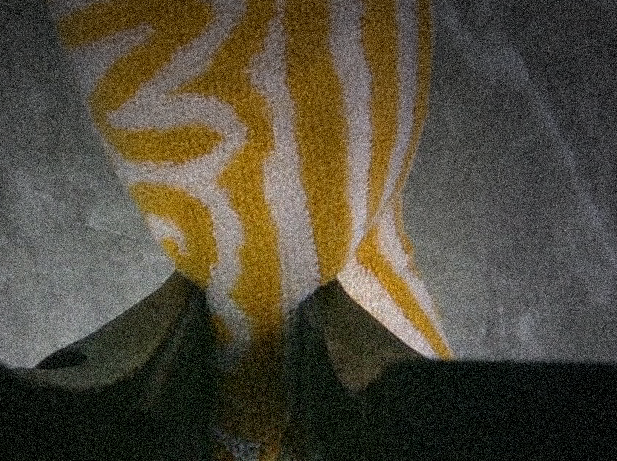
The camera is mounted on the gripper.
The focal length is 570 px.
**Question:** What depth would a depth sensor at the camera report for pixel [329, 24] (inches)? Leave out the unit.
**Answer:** 3.9

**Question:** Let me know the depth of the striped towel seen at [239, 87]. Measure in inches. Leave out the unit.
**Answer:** 3.8

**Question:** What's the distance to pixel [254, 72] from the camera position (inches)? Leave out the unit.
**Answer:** 3.8

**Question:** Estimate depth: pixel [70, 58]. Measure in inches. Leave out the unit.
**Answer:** 4.0

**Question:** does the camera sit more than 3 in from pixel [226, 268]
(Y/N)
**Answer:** Y

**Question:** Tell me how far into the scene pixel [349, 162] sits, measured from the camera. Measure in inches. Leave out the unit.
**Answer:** 4.2

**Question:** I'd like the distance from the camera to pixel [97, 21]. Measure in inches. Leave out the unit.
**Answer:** 3.7

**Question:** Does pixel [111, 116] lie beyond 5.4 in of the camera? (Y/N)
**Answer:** N

